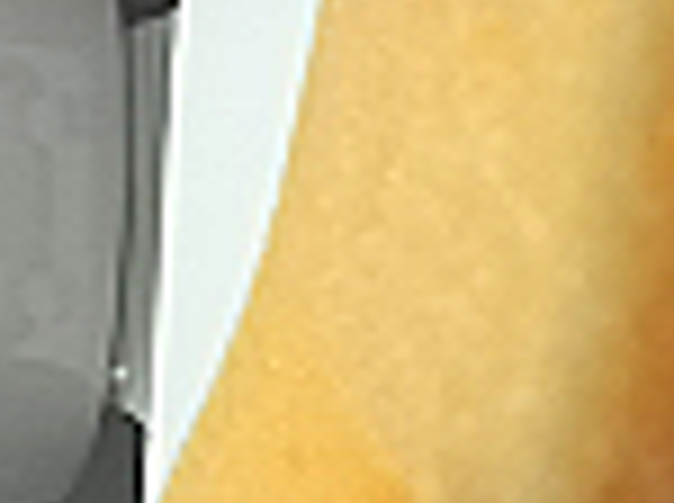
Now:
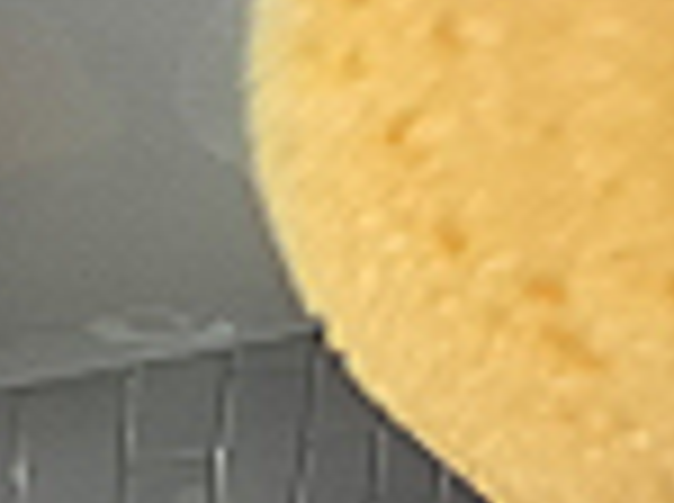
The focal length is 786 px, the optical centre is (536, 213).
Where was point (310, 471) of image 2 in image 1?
out of view
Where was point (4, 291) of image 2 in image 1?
out of view
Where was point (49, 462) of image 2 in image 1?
out of view
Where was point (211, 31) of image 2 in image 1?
out of view
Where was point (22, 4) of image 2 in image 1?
out of view
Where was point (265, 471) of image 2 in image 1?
out of view
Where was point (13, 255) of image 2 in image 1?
out of view
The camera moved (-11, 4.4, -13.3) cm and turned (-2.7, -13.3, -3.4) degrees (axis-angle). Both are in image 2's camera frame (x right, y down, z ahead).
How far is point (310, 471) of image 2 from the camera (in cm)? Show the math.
Same point in image 1: out of view, so can't triangulate
Depth: about 79.4 cm
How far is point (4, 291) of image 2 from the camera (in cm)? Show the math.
Same point in image 1: out of view, so can't triangulate
Depth: about 44.8 cm
